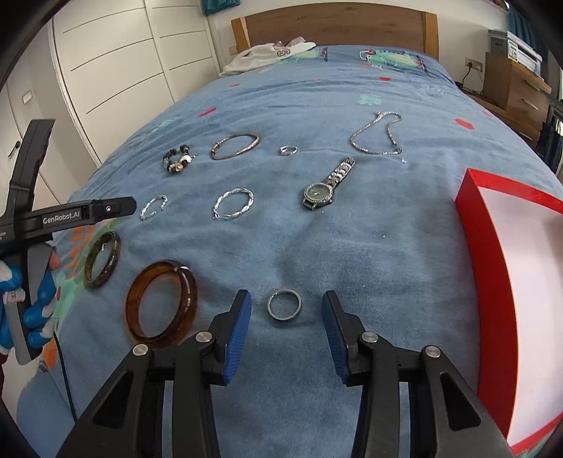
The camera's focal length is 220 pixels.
Operator: Estimate how far pixel column 242, row 66 lies from pixel column 201, row 307 in the physical scene. (in millimetres)
Robot: 1427 mm
Operator: Estimate the extra distance from the camera to pixel column 245, row 224 compared with pixel column 459, row 271. (in millimetres)
Robot: 64 mm
Operator: Can you tell how much farther the camera is from pixel column 198, row 148 than from pixel column 386, row 342? (in millimetres)
Robot: 217 mm
Operator: closer one? pixel column 242, row 66 / pixel column 201, row 307
Robot: pixel column 201, row 307
Operator: Camera-to-pixel column 452, row 337 range? (in millimetres)
Robot: 88 mm
